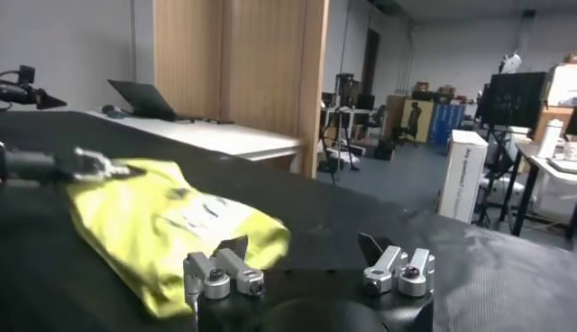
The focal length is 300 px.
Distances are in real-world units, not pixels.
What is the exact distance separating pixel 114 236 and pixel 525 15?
8.068 m

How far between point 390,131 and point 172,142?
21.719 feet

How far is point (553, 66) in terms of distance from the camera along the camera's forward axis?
18.027ft

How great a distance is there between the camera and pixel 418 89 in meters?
6.879

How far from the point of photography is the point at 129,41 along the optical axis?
3.093 m

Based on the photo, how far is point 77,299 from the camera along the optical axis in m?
0.292

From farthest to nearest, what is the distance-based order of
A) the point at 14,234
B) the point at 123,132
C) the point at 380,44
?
the point at 380,44, the point at 123,132, the point at 14,234

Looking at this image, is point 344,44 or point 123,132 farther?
point 344,44

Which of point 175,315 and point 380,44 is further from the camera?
point 380,44

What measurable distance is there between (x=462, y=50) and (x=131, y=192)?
7.686m

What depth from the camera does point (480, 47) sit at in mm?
6264

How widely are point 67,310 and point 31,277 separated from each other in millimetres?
83

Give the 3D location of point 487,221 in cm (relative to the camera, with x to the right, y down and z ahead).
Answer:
(180.3, 46.2, 268.5)

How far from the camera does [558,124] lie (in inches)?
57.37

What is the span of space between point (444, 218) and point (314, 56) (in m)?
0.999

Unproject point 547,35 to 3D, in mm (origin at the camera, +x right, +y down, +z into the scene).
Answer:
(5098, -2667, 5818)

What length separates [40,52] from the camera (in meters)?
2.540

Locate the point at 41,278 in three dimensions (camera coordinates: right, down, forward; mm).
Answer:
(-270, 116, 318)

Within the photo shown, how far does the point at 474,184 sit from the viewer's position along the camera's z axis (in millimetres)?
1101

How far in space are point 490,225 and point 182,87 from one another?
2875mm

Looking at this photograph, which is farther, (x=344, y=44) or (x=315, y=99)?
(x=344, y=44)

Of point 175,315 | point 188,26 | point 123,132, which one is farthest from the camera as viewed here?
point 188,26

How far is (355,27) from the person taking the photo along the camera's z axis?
6631 mm
